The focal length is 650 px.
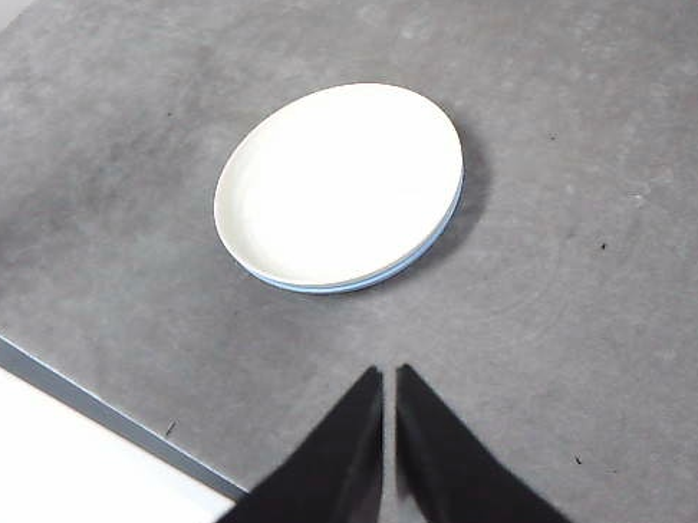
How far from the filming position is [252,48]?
2.198 ft

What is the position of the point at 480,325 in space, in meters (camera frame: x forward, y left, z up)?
(0.441, -0.090, -0.044)

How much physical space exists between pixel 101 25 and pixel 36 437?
19.30 inches

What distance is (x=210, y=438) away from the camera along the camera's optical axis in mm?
456

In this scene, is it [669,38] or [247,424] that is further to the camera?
[669,38]

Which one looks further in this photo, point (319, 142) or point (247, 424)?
point (319, 142)

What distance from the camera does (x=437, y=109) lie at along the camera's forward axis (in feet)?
1.66

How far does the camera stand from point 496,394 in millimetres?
415

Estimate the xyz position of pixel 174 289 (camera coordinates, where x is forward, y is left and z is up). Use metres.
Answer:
(0.532, 0.140, -0.022)

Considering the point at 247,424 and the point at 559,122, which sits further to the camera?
the point at 559,122

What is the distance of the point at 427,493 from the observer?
87 mm

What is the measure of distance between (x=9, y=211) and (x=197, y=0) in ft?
1.02

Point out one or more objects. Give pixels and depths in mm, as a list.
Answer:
- white plate [339, 184]: 528 mm
- blue plate [348, 285]: 464 mm

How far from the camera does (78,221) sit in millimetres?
601

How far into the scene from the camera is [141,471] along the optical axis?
1.502 feet

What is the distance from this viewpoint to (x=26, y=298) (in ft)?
1.87

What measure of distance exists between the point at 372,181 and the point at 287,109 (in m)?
0.11
